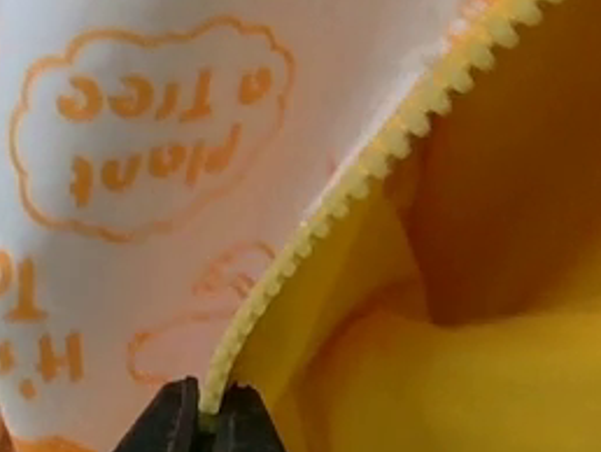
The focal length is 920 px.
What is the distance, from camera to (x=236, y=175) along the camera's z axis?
151 millimetres

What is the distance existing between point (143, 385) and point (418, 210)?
69 millimetres

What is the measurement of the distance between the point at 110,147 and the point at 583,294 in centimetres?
9.5

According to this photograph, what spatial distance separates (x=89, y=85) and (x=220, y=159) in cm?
2.4

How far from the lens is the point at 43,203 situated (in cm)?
14.5

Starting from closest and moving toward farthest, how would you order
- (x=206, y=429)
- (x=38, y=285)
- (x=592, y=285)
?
(x=206, y=429), (x=38, y=285), (x=592, y=285)

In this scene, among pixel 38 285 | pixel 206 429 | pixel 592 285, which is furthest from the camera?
pixel 592 285

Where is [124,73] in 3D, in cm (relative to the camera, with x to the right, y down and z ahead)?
(-2.6, -2.3, 13.8)

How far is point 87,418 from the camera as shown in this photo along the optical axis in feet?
0.55

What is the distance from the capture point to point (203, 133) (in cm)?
14.6

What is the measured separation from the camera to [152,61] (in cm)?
13.8

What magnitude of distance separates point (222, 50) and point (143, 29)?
0.49 inches

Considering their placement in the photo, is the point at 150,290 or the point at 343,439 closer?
the point at 150,290

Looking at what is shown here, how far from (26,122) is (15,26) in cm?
1.4

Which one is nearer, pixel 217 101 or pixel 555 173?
pixel 217 101

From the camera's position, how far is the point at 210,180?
5.91 inches

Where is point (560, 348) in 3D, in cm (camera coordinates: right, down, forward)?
(4.5, 2.2, 16.1)

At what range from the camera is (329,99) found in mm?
148

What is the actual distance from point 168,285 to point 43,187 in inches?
1.11

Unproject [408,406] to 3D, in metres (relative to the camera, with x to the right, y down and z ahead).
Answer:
(0.021, 0.035, 0.173)

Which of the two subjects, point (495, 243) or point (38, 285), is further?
point (495, 243)

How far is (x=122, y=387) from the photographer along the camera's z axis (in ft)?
0.54

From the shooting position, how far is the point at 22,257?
0.488 feet
